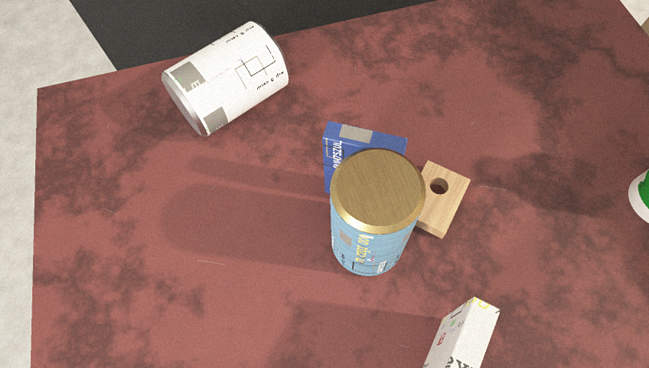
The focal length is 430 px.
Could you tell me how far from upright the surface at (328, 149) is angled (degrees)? 0°
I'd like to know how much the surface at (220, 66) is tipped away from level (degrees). 18°
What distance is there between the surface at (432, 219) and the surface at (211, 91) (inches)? 9.3 in
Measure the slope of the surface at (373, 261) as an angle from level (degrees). 90°
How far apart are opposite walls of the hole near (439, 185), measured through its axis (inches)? 0.7 in
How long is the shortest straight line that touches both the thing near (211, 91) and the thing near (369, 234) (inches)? 5.7 in
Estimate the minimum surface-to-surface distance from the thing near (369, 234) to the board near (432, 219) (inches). 0.3 in
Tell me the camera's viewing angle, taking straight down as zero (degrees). 26°
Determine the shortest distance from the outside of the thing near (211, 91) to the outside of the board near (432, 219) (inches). 6.5 in
